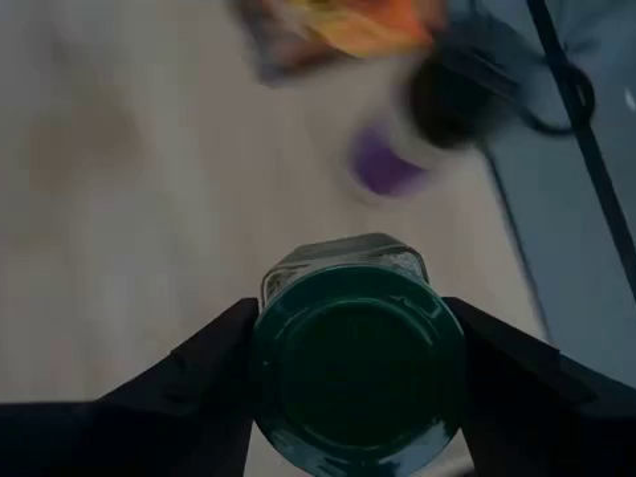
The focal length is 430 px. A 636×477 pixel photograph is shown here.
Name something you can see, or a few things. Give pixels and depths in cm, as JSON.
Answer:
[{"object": "purple-labelled jar", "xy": [391, 167], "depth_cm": 19.9}, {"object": "packet", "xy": [343, 27], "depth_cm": 25.6}]

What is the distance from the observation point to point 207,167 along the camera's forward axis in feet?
0.781

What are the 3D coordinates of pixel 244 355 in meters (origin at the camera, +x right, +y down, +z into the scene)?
(-0.014, 0.022, 0.081)

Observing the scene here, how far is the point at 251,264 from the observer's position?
0.235 meters

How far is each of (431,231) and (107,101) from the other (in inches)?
11.88

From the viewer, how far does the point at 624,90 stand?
149.8cm

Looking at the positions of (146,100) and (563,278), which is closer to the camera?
(146,100)

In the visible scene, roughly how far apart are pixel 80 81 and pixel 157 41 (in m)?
0.178

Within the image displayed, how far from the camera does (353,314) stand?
0.085 metres

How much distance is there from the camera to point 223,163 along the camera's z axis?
24.0 centimetres

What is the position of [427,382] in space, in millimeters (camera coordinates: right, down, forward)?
(21, 28, 85)

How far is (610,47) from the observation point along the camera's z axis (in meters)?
1.512

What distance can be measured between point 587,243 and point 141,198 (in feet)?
4.698

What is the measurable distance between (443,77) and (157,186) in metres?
0.290

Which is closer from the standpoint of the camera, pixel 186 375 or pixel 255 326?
pixel 186 375

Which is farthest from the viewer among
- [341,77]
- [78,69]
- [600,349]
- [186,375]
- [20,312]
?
[600,349]

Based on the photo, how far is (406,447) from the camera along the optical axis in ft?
0.279

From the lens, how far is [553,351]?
7.5cm
